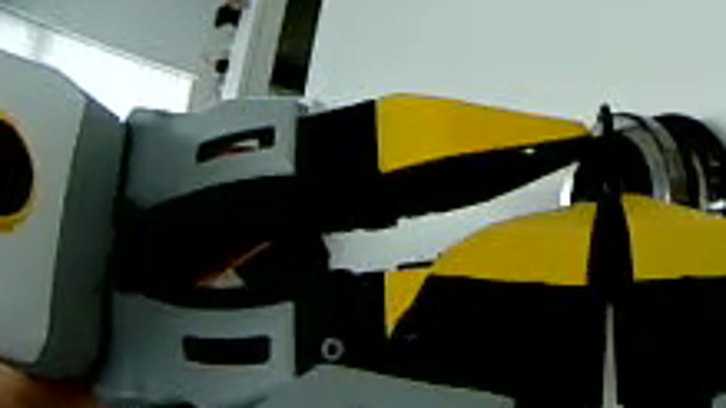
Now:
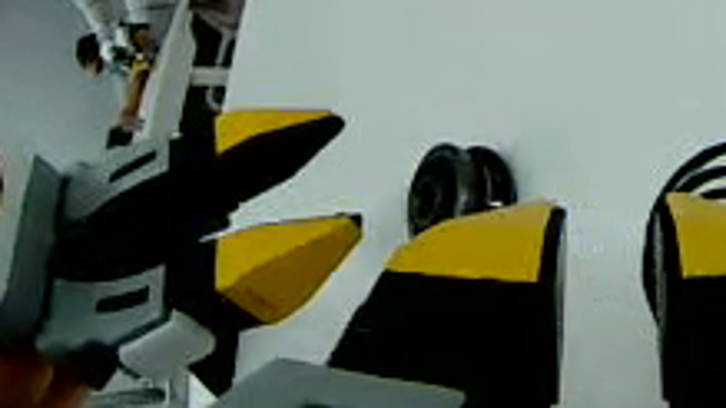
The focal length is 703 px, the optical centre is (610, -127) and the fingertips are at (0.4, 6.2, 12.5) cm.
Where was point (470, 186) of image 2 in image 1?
[672, 163]
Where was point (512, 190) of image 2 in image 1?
out of view
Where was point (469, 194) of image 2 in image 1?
[672, 172]
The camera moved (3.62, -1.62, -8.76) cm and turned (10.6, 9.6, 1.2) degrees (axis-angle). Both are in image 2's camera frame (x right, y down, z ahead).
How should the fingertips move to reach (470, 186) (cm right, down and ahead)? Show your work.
Match in image 1: (672, 163)
Lens distortion: significant, but it mostly cancels in the depth
With the camera's turn undone = (672, 163) rotated by (-10.6, -9.6, -1.2) degrees = (562, 329)
Parallax in y = 329 - 186 = 143 px
Pixels from centre = 329 - (-127) = 456 px
Depth = (focal length · move down - pixels from centre · move ahead) / parallax = (703 · (-1.62) - 456 · (-8.76)) / 143 = (-1138.86 - (-3994.56)) / 143 = 2855.7 / 143 = 20.0 cm
Right of the camera ≈ -4.3 cm
Down from the camera ≈ 9.7 cm
Offset = (right, down, depth) - fingertips = (-4.3, 9.7, 20.0) - (0.4, 6.2, 12.5) = (-4.7, 3.5, 7.5) cm
Would the fingertips close on that exact spot? no
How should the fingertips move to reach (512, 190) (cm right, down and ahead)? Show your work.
Match in image 1: out of view, so can't triangulate
Estimated depth ≈ 20.8 cm
Right of the camera ≈ -3.2 cm
Down from the camera ≈ 10.2 cm
Offset = (right, down, depth) - fingertips = (-3.2, 10.2, 20.8) - (0.4, 6.2, 12.5) = (-3.6, 4.0, 8.3) cm
Would the fingertips close on that exact spot? no
